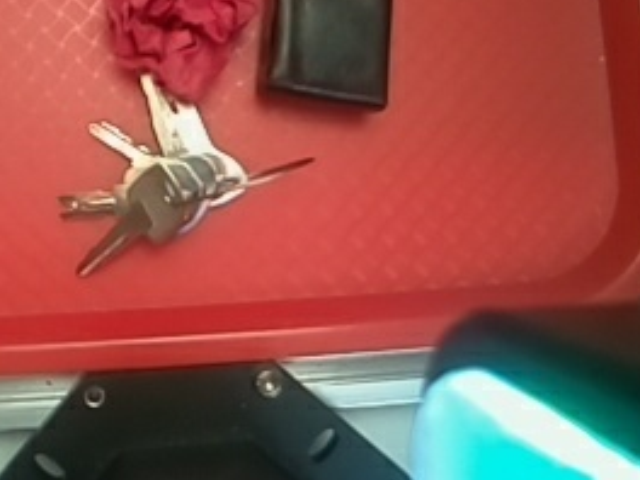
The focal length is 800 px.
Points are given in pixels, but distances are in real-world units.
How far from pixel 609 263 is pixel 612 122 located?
0.174 feet

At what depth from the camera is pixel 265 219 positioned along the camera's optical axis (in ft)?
0.945

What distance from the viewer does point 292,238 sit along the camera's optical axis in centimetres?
29.0

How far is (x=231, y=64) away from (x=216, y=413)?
12.0 centimetres

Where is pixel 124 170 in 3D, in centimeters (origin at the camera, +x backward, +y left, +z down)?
(-27.6, 6.7, -2.3)

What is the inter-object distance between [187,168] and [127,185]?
22 mm

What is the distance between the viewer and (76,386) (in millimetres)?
261

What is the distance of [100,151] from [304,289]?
0.087 meters

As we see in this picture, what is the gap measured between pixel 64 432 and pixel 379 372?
11.0 centimetres

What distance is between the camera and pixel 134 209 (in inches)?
10.72

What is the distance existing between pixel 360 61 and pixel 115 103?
3.40 inches

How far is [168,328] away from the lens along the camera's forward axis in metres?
0.271

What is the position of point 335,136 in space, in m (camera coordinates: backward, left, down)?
(-0.294, -0.007, -0.037)

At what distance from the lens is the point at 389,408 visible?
0.974ft

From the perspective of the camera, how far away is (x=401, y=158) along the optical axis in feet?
0.983

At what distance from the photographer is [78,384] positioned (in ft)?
0.858

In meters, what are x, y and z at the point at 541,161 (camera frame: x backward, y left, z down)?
(-0.312, -0.081, -0.029)

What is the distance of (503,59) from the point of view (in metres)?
0.309
